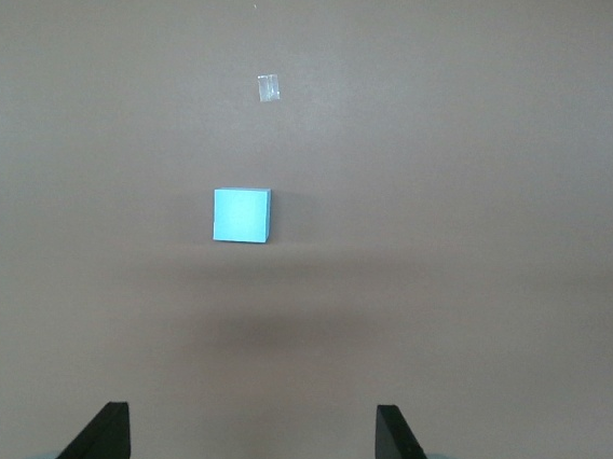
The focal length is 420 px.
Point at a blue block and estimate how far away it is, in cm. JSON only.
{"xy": [242, 209], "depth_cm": 49.0}
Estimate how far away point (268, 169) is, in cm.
52.4
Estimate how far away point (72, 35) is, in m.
0.497
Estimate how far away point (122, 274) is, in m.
0.557
